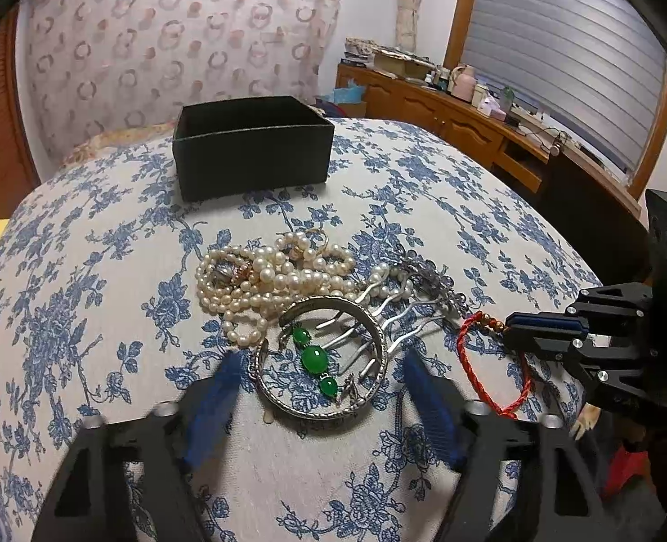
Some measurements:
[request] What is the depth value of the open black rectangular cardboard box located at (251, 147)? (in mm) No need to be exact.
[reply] 189
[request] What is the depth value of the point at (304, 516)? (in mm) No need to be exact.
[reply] 78
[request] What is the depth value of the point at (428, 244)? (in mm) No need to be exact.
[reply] 206
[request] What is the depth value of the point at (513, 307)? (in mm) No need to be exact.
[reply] 175
